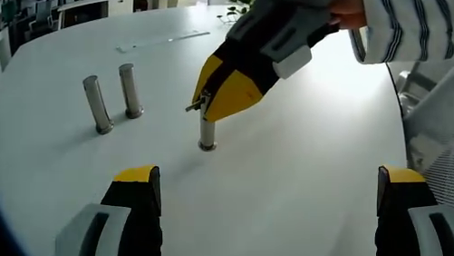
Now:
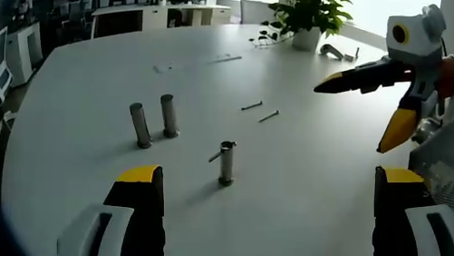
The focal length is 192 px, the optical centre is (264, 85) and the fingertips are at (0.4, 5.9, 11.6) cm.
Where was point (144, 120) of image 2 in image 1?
[100, 97]
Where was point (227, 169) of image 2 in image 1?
[208, 134]
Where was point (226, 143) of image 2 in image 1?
[195, 106]
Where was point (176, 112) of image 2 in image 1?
[137, 85]
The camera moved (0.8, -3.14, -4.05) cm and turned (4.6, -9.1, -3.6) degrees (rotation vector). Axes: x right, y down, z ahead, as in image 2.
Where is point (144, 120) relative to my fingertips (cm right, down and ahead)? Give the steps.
Same point in image 1: (100, 97)
Lens distortion: too large to triangulate
Depth by eye ≈ 21.7 cm
Right of the camera ≈ -16.1 cm
Down from the camera ≈ 4.7 cm
Offset = (right, down, depth) − fingertips = (-16.1, 4.7, 21.7) − (0.4, 5.9, 11.6) = (-16.5, -1.2, 10.1) cm
Between the fingers? no
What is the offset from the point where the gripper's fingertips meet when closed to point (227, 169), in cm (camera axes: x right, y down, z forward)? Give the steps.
Same point in image 1: (208, 134)
Lens distortion: too large to triangulate
Depth by eye ≈ 19.7 cm
Right of the camera ≈ -4.1 cm
Down from the camera ≈ 9.3 cm
Offset = (right, down, depth) − fingertips = (-4.1, 9.3, 19.7) − (0.4, 5.9, 11.6) = (-4.5, 3.4, 8.1) cm
Between the fingers? no
